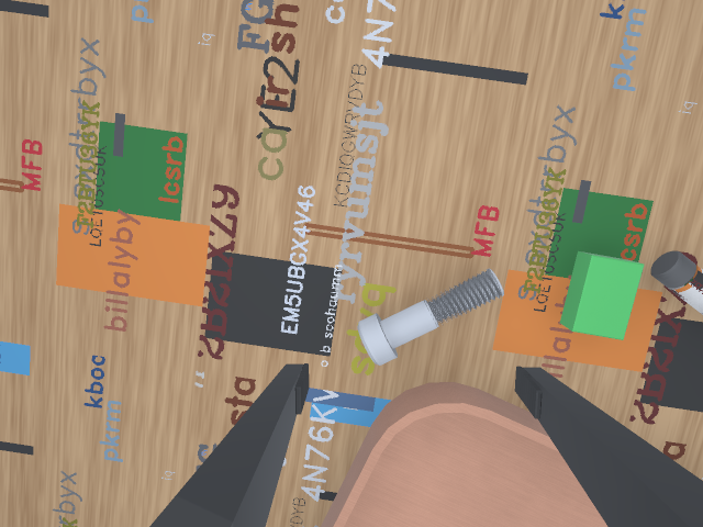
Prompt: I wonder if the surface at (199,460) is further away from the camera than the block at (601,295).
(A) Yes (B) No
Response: A

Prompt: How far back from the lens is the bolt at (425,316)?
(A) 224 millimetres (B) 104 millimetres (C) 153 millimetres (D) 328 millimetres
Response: A

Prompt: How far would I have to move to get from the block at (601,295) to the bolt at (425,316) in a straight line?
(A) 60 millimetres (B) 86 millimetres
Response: B

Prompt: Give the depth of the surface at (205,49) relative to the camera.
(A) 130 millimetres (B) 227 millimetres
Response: B

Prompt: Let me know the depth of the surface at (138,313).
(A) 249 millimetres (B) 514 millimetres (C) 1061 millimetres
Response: A

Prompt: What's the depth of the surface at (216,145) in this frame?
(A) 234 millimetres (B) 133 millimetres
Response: A

